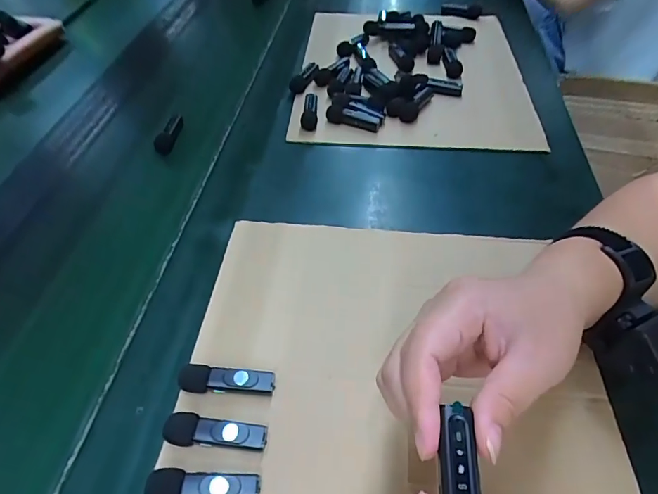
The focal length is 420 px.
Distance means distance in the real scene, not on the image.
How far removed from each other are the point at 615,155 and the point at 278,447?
69.4 cm

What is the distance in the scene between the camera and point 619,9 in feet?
2.19

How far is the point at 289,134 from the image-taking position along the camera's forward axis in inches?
19.39

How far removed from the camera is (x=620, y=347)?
264mm

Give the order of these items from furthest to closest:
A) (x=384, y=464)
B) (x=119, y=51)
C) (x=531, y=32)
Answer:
(x=119, y=51) > (x=531, y=32) > (x=384, y=464)

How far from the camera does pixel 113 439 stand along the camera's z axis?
282mm

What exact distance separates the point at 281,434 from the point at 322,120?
0.36m

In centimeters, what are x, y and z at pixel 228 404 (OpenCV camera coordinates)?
(-6.9, 10.9, 29.2)

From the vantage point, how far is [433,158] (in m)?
0.47

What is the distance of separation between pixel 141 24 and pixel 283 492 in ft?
4.31

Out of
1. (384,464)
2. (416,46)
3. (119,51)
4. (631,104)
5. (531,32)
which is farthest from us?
(119,51)

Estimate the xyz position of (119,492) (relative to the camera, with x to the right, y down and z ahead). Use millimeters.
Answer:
(-128, 151, 260)

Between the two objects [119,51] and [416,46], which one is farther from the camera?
[119,51]

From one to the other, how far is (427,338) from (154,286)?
26.9cm

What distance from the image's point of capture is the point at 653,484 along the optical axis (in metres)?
0.27

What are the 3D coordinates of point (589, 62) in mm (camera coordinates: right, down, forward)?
(462, -327, 751)

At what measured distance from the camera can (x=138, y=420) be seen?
287mm

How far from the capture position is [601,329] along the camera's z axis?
10.87 inches

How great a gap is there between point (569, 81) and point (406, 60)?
310 millimetres

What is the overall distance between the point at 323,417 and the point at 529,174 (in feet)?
1.10

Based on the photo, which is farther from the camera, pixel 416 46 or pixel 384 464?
pixel 416 46

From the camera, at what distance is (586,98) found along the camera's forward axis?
698 millimetres

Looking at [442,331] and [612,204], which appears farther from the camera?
[612,204]
